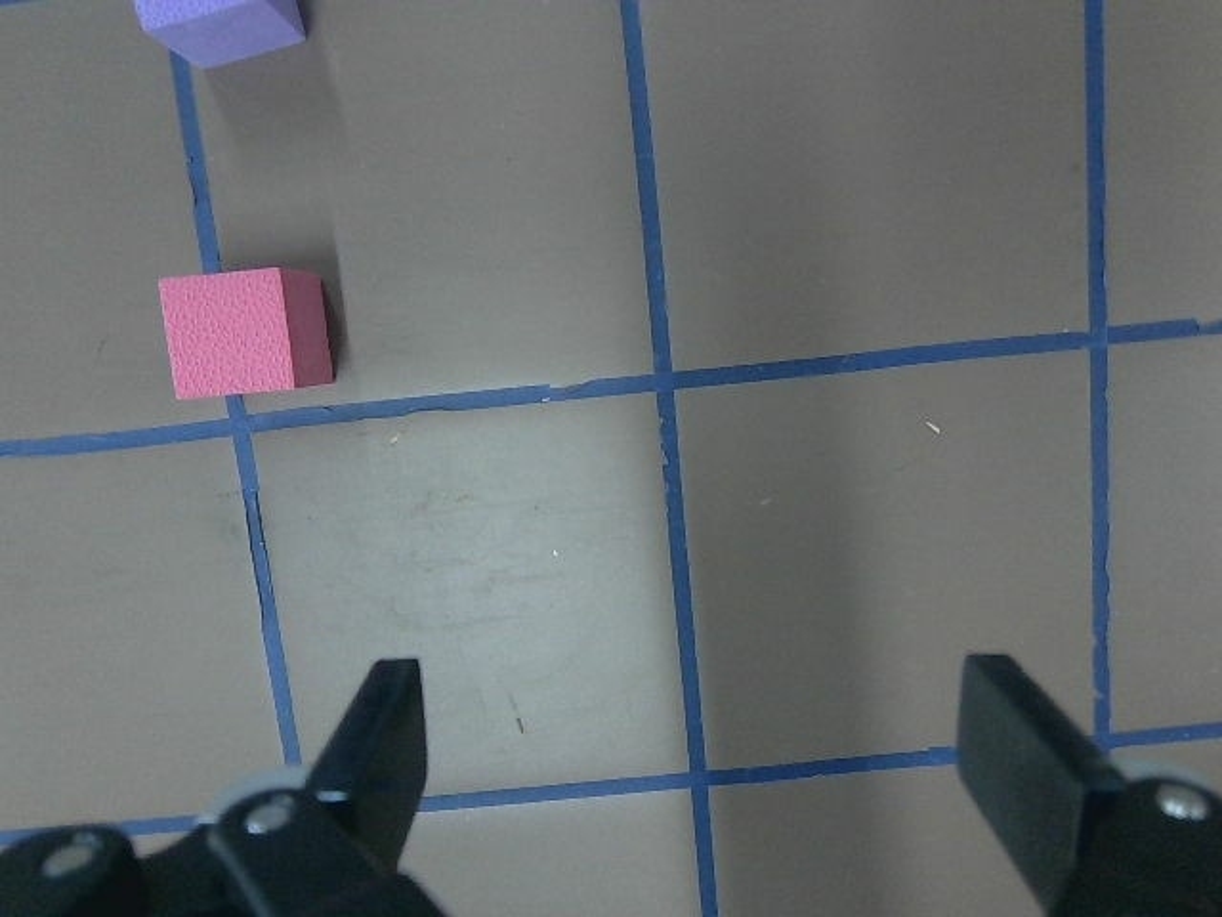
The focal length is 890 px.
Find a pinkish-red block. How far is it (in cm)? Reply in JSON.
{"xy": [243, 329], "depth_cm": 43.4}
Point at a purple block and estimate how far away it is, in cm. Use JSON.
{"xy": [214, 33], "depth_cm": 43.3}
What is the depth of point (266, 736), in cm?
53.2
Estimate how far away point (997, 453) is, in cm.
50.1
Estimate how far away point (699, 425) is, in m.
0.500
